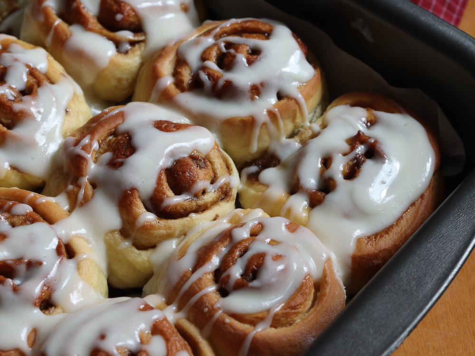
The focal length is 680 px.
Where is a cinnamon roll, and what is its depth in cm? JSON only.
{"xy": [353, 181], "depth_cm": 28.3}
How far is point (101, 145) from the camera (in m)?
0.29
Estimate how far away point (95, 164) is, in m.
0.29
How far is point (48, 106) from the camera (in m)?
0.30
